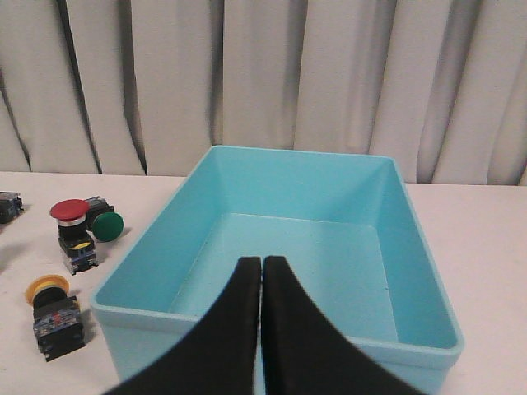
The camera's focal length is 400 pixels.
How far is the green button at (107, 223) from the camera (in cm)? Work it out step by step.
Physical size ≈ 3.7 cm
Endpoints: (107, 212), (107, 241)
Size in the image = 241 - 212 = 29 px
Depth = focal length · physical size / size in the image = 400 · 3.7 / 29 = 51.0 cm
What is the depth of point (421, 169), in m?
0.675
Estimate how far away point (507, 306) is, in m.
0.424
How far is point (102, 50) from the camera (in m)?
0.579
